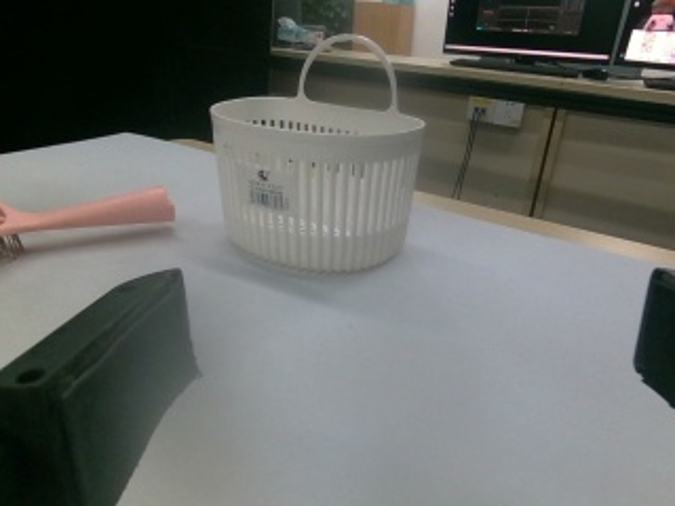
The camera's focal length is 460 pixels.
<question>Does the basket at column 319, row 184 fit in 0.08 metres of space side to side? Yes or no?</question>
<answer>no</answer>
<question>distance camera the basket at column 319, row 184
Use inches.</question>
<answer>11.6 inches</answer>
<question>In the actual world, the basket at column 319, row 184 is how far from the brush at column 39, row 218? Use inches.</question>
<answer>8.1 inches</answer>
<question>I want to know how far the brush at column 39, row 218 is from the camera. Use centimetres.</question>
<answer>32.2 centimetres</answer>
